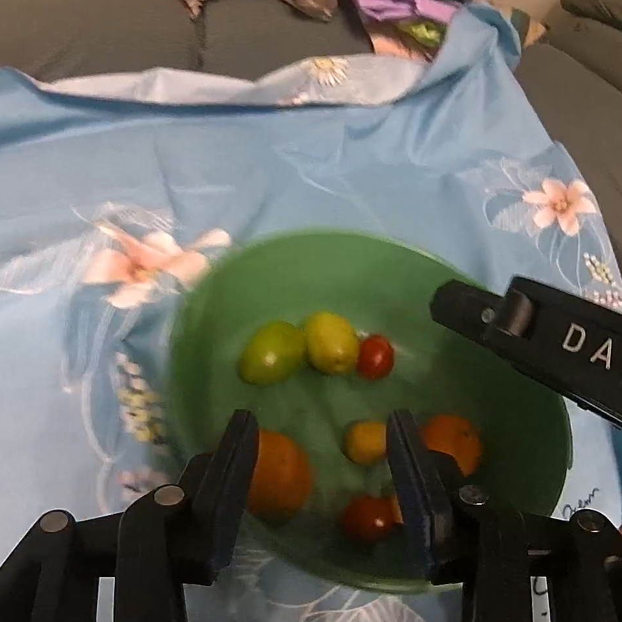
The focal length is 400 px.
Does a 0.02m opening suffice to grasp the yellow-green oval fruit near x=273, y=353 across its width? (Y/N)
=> N
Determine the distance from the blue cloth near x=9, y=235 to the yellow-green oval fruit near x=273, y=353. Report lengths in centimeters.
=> 24.6cm
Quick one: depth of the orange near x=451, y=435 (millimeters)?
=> 216mm
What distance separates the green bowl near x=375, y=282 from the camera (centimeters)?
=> 26.6cm
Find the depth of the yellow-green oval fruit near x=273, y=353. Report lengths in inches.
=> 9.1in
